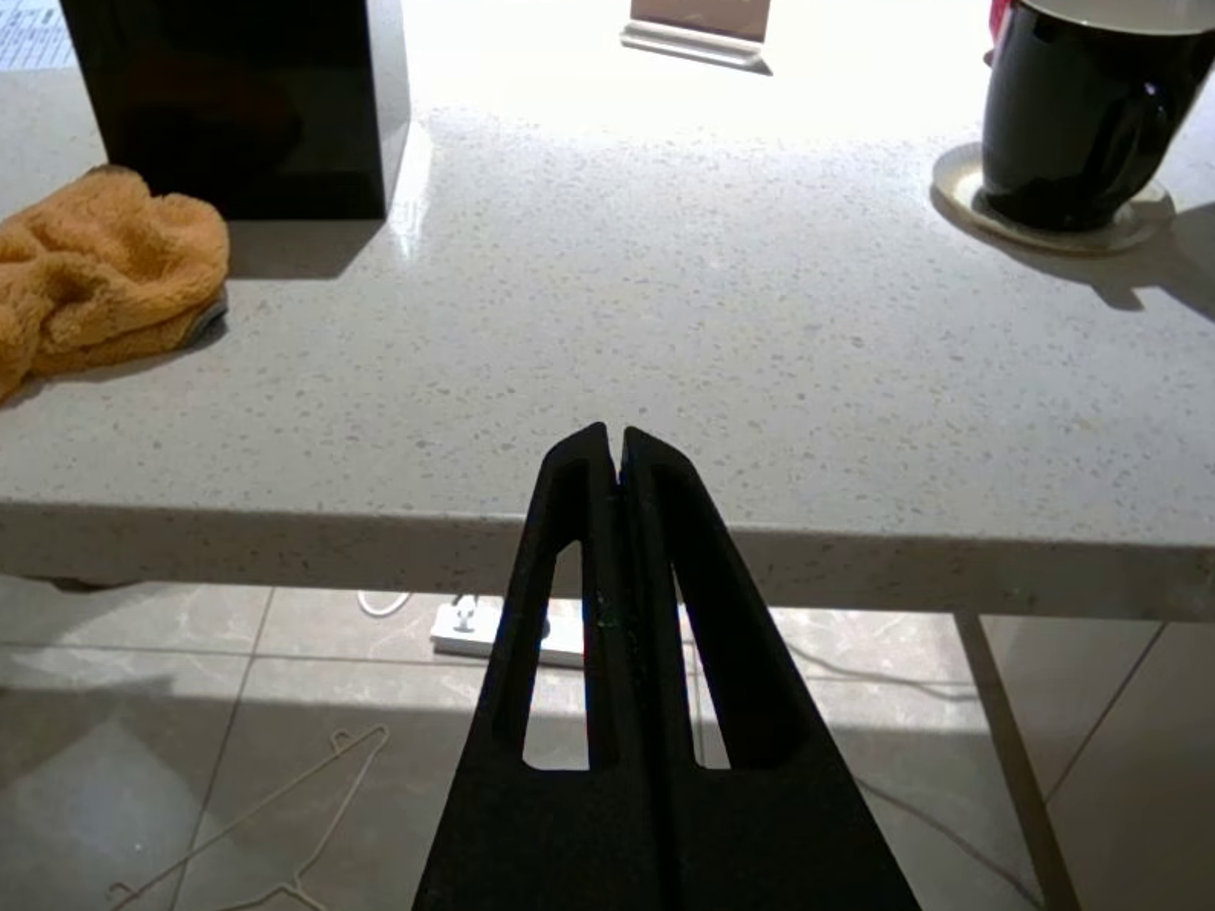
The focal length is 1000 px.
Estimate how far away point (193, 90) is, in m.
0.475
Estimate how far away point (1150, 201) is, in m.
0.529
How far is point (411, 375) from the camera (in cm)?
42.5
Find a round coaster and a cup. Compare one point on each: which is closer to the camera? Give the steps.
Round coaster: pixel (1143, 214), depth ≈ 52.1 cm
Cup: pixel (1110, 42), depth ≈ 43.8 cm
Depths: 43.8 < 52.1
Closer to the camera: cup
